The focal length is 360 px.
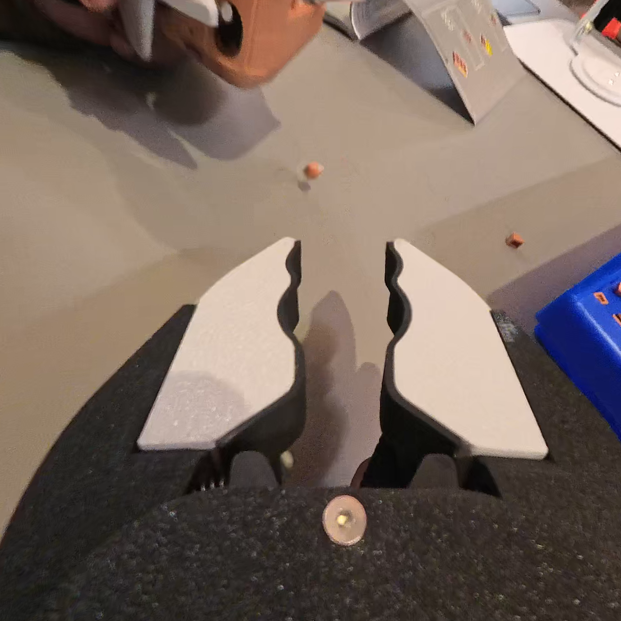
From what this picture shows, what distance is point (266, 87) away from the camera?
25.2 centimetres

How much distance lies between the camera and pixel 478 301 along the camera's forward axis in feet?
0.31

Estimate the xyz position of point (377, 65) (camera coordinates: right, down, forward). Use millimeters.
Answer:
(59, -215, 287)

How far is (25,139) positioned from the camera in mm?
204

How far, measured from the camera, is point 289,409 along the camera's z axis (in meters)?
0.07

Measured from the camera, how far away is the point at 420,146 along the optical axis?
0.25m

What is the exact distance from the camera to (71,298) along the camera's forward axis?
0.577ft

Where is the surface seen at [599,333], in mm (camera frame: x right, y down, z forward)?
(129, 9, 152)

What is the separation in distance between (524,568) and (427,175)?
243 mm

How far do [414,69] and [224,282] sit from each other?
0.30 metres

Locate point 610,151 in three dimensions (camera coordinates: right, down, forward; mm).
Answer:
(280, -148, 294)

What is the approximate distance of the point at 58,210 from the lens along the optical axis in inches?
7.52

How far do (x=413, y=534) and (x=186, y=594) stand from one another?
2.9cm

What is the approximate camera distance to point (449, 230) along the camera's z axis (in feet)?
0.74

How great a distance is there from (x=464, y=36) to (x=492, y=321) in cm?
31.2

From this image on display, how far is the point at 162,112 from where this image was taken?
0.23 meters
